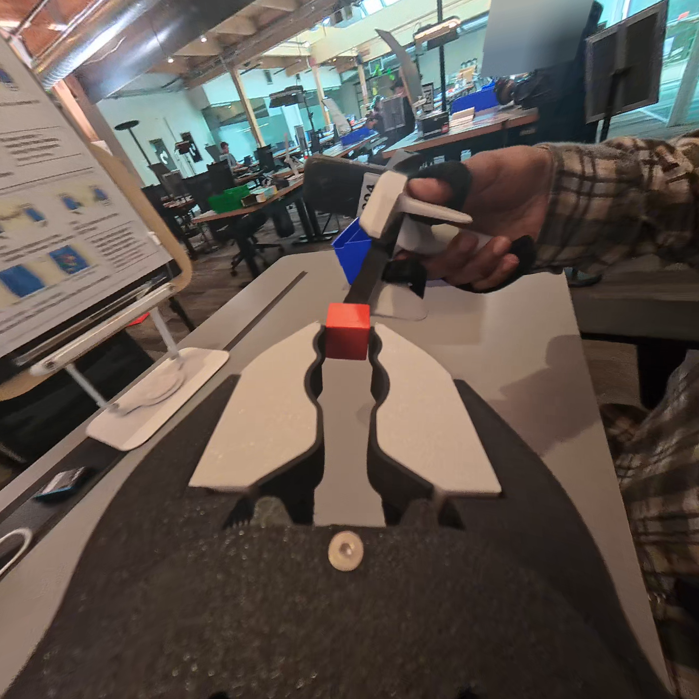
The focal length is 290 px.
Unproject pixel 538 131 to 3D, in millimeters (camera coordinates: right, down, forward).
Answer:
(938, -1079, 1452)

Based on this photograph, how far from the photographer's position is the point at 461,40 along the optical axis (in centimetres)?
466.2

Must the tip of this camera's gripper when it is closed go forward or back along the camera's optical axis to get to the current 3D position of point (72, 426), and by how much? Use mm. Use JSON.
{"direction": "forward", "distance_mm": 903}

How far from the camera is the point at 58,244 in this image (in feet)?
1.256

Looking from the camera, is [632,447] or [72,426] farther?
[72,426]

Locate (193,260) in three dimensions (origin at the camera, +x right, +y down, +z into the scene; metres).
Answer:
(-2.318, -1.326, 4.367)

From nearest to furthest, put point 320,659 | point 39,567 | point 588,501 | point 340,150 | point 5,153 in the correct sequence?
point 320,659 < point 588,501 < point 39,567 < point 5,153 < point 340,150

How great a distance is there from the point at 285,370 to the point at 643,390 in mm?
673

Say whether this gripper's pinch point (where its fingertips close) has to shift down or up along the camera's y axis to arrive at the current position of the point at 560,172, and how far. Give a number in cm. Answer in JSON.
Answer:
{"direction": "up", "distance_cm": 12.5}

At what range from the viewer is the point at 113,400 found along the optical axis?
558 millimetres

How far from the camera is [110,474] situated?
1.343ft

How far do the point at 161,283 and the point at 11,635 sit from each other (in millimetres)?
437

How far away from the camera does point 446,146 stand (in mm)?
1576

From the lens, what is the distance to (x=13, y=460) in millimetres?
985

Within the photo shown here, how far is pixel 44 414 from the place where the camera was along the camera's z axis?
0.983 m

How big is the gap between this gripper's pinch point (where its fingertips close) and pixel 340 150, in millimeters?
4317

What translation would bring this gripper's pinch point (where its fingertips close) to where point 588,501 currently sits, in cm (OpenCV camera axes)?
(20.0, 13.6, 10.1)

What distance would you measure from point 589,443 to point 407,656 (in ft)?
1.081

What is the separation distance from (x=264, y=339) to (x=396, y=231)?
42.5 cm

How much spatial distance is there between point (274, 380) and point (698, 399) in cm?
37.9

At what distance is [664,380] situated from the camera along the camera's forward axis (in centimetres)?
46.9

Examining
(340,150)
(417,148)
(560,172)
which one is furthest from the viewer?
(340,150)

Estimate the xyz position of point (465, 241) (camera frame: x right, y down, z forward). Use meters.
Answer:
(0.085, -0.079, 0.215)

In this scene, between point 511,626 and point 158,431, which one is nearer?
point 511,626

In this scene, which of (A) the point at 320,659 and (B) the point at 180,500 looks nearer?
(A) the point at 320,659

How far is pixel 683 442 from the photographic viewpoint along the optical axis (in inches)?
9.99

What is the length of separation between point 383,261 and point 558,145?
16.6 cm
